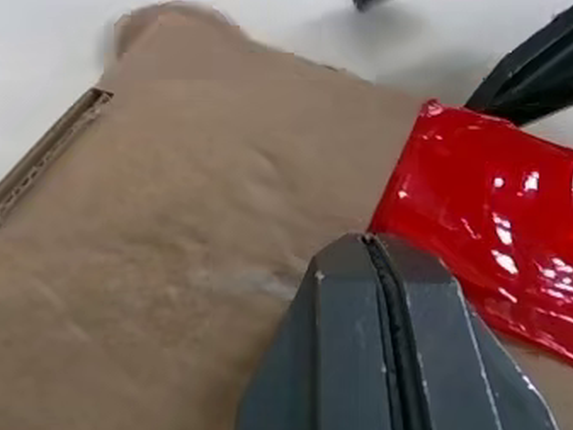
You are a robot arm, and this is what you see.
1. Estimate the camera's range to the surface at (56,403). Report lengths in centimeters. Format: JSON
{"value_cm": 9.2}
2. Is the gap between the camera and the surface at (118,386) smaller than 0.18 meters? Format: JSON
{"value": true}
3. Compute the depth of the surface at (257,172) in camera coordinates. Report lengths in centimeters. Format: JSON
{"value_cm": 12.0}
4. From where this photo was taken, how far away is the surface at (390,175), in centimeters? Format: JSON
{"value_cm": 11.8}
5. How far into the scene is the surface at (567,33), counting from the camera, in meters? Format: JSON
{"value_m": 0.174}
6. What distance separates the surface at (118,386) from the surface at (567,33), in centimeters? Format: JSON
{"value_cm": 14.6}
